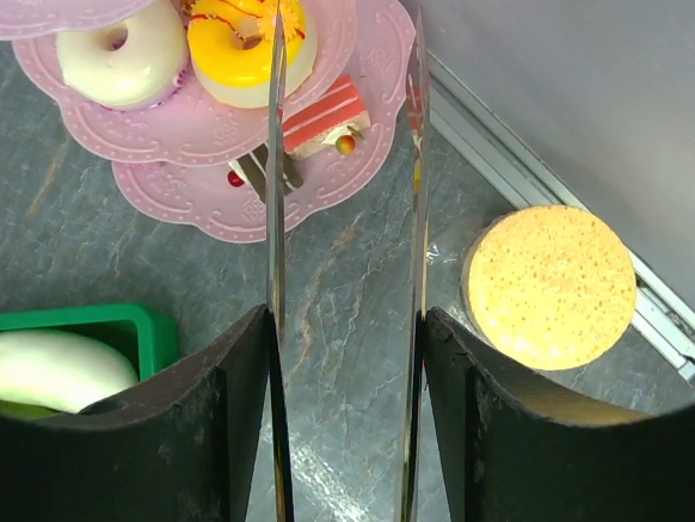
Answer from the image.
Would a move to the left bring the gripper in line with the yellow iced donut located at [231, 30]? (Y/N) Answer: Y
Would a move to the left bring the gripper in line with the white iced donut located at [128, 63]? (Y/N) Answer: Y
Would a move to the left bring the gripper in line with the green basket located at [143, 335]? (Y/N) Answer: Y
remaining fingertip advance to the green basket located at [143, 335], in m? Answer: The remaining forward travel before the fingers are even with the green basket located at [143, 335] is 0.082 m.
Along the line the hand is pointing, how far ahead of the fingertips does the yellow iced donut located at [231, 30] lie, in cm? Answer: The approach depth from the fingertips to the yellow iced donut located at [231, 30] is about 16.3 cm.
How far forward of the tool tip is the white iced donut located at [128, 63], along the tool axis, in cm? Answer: The remaining forward travel before the fingers are even with the white iced donut located at [128, 63] is 15.2 cm.
